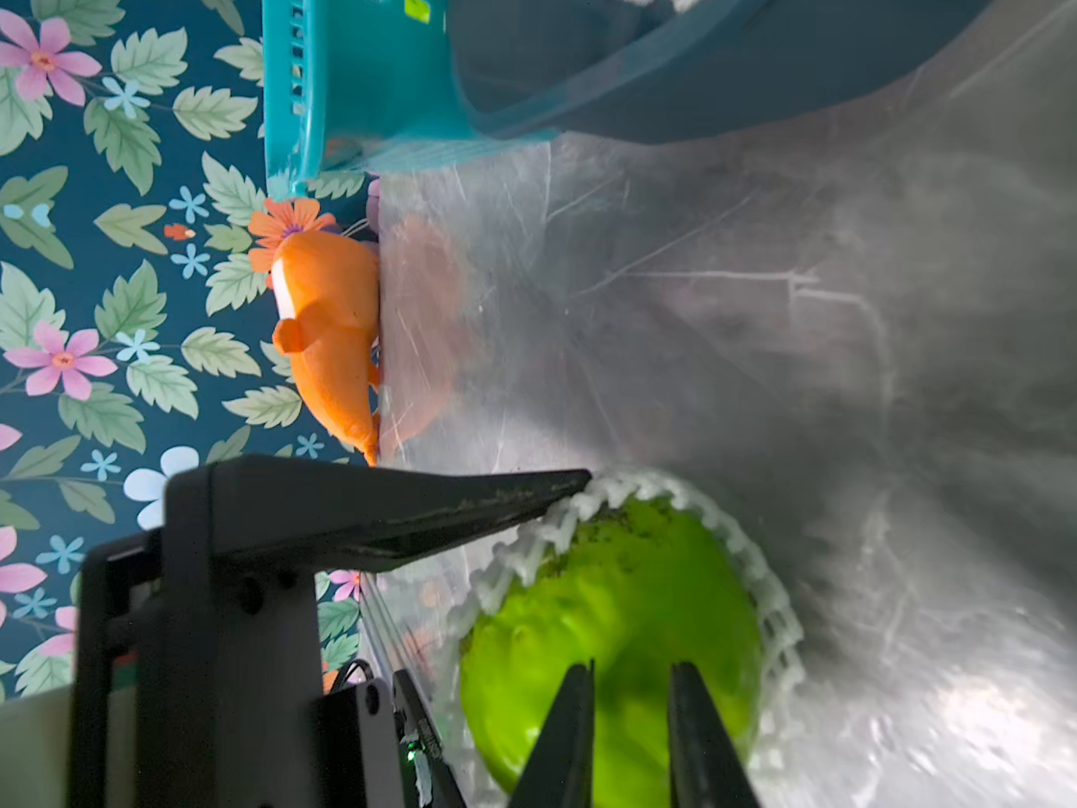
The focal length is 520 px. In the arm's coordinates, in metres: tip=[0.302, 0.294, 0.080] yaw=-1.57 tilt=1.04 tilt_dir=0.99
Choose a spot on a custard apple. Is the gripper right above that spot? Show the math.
Custard apple: at (620, 609)
Going straight down, the gripper lands at: (845, 610)
Error right in the image ≈ -0.016 m
Error up in the image ≈ 0.007 m
Image right, in the arm's axes = (cos(yaw), sin(yaw)) = (cos(-1.57), sin(-1.57)) = (0.001, -1.000)
Image up, in the arm's axes = (-sin(yaw), cos(yaw)) = (1.000, 0.001)
Move = error right * image right + error up * image up = -0.016 * (0.001, -1.000) + 0.007 * (1.000, 0.001) = (0.007, 0.016) m
New position = tip + move = (0.302, 0.294) + (0.007, 0.016) = (0.309, 0.310) m
Length of the move = sqrt(0.007^2 + 0.016^2) = 0.017 m
Lined up (within 0.02 m)? 0.017 < 0.02, so yes
